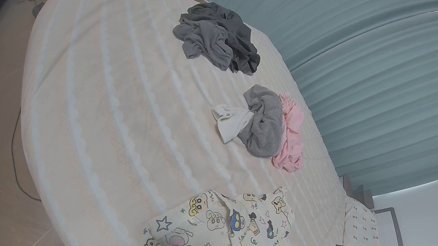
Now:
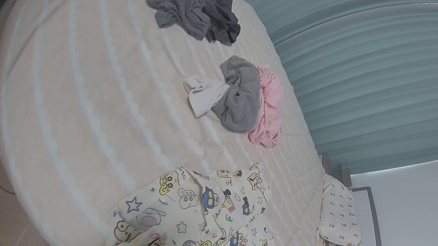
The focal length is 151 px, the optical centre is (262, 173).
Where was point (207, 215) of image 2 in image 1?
[233, 238]
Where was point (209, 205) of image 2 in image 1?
[236, 227]
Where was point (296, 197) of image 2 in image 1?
[318, 220]
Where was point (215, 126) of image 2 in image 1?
[241, 151]
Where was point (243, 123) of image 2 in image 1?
[268, 148]
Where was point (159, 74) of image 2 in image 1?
[189, 102]
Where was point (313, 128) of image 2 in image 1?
[332, 151]
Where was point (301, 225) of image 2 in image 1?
out of view
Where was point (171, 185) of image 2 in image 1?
[200, 207]
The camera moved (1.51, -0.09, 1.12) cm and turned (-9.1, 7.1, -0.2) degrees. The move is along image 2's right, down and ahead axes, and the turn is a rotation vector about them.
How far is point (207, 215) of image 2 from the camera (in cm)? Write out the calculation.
Match in image 1: (233, 238)
Lens distortion: small
Corrected for the turn = (233, 238) rotated by (9.1, -7.1, 0.2) degrees = (215, 213)
Parallax in x = 215 - 207 = 8 px, too small to triangulate
Depth ≈ 30.2 cm
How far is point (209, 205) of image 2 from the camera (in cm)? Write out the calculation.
Match in image 1: (236, 227)
Lens distortion: small
Corrected for the turn = (236, 227) rotated by (9.1, -7.1, 0.2) degrees = (218, 202)
Parallax in x = 218 - 209 = 9 px, too small to triangulate
Depth ≈ 29.9 cm
